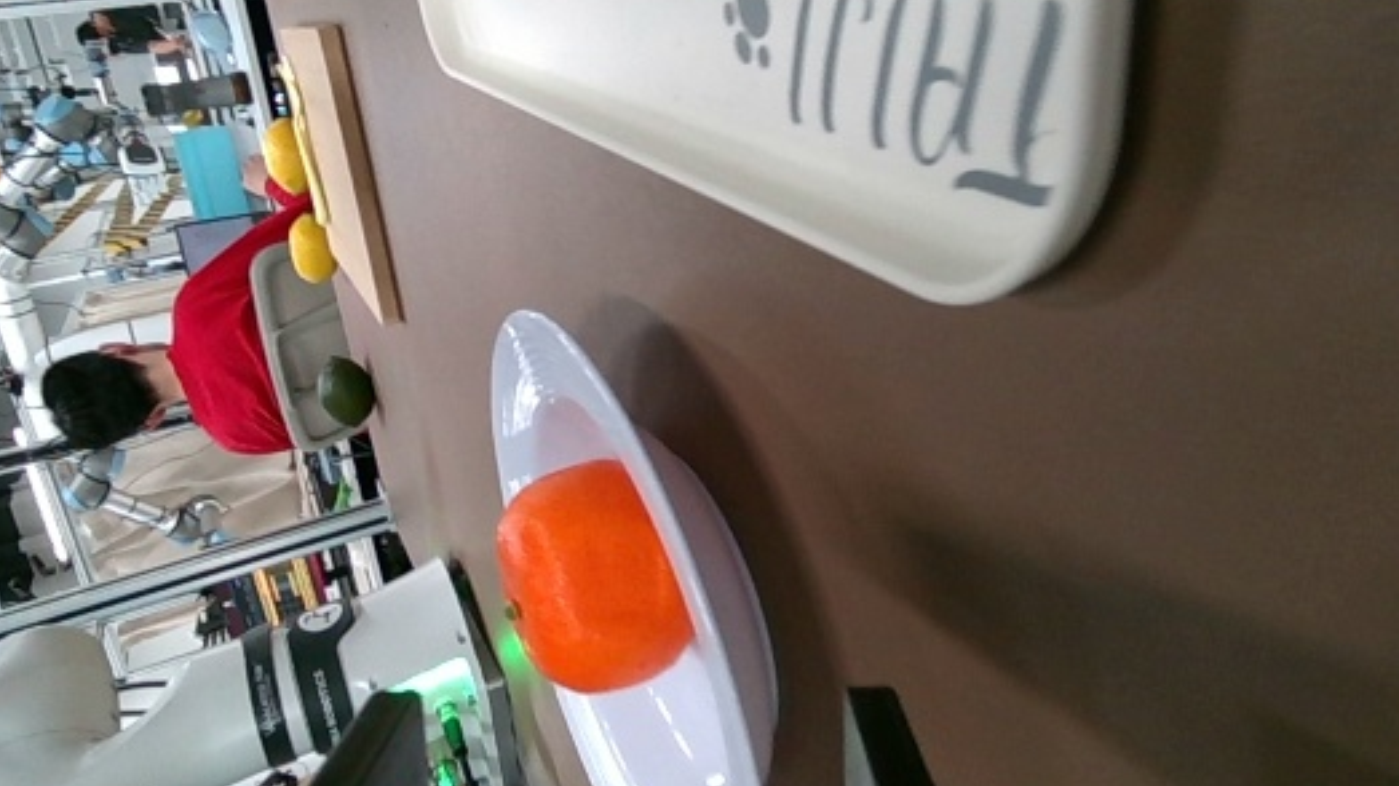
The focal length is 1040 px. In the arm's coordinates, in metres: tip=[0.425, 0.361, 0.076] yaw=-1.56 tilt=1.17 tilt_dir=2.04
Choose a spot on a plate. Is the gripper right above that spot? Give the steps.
Plate: at (696, 773)
Spot straight below the gripper: (1008, 579)
Offset right in the image ≈ -0.105 m
Offset up in the image ≈ -0.171 m
Image right, in the arm's axes = (cos(yaw), sin(yaw)) = (cos(-1.56), sin(-1.56)) = (0.011, -1.000)
Image up, in the arm's axes = (-sin(yaw), cos(yaw)) = (1.000, 0.011)
Move = offset right * image right + offset up * image up = -0.105 * (0.011, -1.000) + (-0.171) * (1.000, 0.011) = (-0.172, 0.103) m
Goal = tip + move = (0.425, 0.361) + (-0.172, 0.103) = (0.253, 0.464) m
Length of the move = sqrt((-0.172)^2 + 0.103^2) = 0.200 m
Lined up (within 0.02 m)? 0.200 >= 0.02, so no
